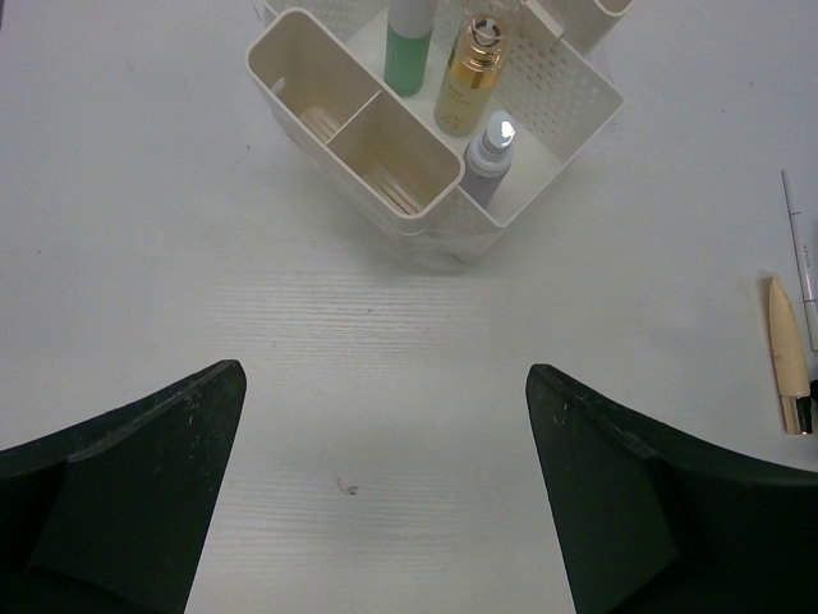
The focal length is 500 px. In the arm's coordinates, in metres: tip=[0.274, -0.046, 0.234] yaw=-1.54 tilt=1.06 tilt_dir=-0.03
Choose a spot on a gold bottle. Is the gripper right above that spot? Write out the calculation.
Gold bottle: at (483, 19)
Going straight down, the gripper lands at: (367, 389)
Gap right in the picture ≈ 0.066 m
Gap up in the picture ≈ 0.219 m
Picture right, in the arm's axes = (cos(yaw), sin(yaw)) = (cos(-1.54), sin(-1.54)) = (0.031, -1.000)
Picture up, in the arm's axes = (-sin(yaw), cos(yaw)) = (1.000, 0.031)
Move = gap right × picture right + gap up × picture up = 0.066 × (0.031, -1.000) + 0.219 × (1.000, 0.031) = (0.221, -0.059) m
Target = tip + move = (0.274, -0.046) + (0.221, -0.059) = (0.495, -0.105) m
Length of the move = √(0.221² + (-0.059)²) = 0.229 m
Lined up (within 0.02 m)? 0.229 ≥ 0.02, so no
